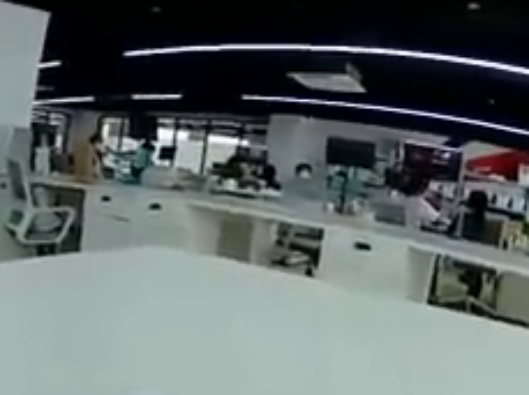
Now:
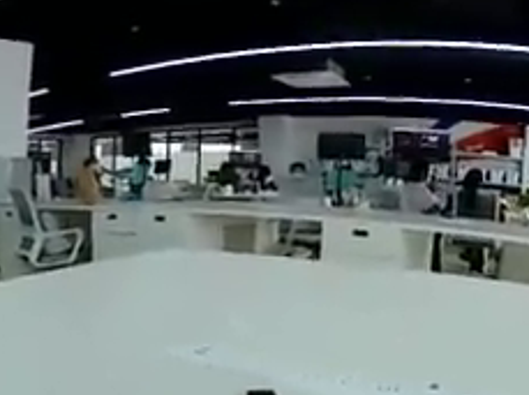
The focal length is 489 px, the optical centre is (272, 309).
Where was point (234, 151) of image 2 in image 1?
[241, 145]
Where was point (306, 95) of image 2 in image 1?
[320, 97]
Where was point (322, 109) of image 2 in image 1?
[335, 113]
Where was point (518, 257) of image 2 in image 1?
[518, 288]
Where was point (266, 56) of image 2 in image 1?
[284, 53]
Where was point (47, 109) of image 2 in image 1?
[57, 82]
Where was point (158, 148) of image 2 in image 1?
[164, 134]
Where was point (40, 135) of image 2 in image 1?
[48, 107]
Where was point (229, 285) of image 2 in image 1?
[211, 304]
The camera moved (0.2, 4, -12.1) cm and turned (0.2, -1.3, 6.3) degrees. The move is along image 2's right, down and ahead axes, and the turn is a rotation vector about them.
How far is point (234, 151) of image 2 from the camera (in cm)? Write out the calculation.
Match in image 1: (241, 145)
Lens distortion: too large to triangulate
Depth by eye ≈ 476.4 cm
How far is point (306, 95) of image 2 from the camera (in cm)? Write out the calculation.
Match in image 1: (320, 97)
Lens distortion: too large to triangulate
Depth by eye ≈ 461.2 cm
